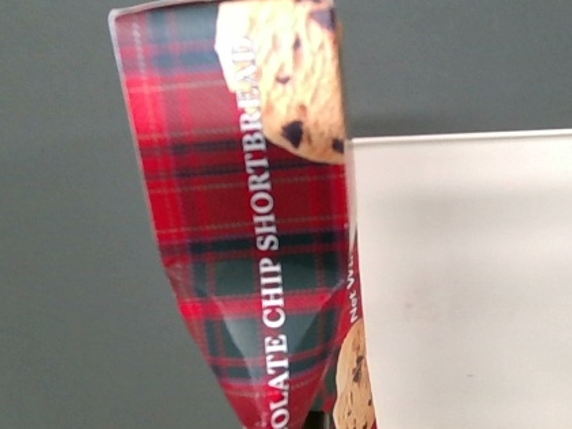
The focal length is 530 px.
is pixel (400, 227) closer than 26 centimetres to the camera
No.

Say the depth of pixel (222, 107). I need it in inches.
3.8 inches.

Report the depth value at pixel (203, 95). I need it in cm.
9.6 centimetres.

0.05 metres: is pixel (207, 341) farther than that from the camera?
Yes.

